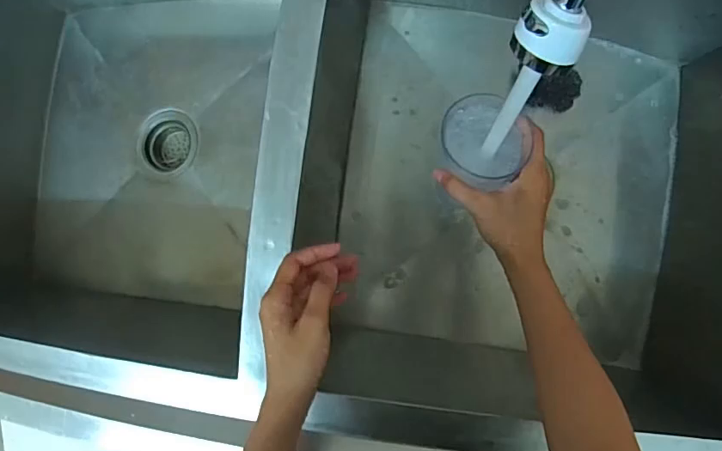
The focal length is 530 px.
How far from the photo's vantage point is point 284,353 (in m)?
0.392

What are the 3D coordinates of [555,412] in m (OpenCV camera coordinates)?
(0.155, 0.142, 0.376)

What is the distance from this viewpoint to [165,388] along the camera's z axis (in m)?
0.485

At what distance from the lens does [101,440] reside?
177.5 cm

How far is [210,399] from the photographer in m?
0.476

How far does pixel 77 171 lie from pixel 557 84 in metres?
0.774

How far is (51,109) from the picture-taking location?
0.808m

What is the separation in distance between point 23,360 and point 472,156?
0.526 metres

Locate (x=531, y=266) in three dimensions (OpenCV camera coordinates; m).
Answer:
(0.151, 0.033, 0.453)

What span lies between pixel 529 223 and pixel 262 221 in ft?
0.782

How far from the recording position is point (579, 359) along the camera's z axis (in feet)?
1.281

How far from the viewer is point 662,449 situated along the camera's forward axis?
0.467m

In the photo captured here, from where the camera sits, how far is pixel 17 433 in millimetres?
1447

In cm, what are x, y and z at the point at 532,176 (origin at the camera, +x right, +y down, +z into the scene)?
(15.1, -4.8, 45.2)

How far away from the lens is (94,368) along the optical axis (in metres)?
0.501

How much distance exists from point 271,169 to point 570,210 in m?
0.477
